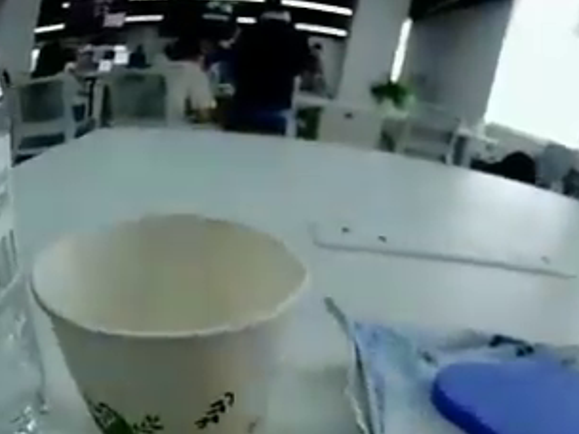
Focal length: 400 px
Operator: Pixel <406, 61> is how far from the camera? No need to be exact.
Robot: 557cm.
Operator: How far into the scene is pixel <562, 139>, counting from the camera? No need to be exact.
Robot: 284cm.
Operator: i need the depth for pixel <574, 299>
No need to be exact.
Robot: 30cm.
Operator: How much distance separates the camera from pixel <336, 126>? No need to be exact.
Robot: 299cm.
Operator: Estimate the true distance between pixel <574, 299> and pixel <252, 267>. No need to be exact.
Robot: 33cm.
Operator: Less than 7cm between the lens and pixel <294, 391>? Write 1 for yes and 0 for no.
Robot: 0
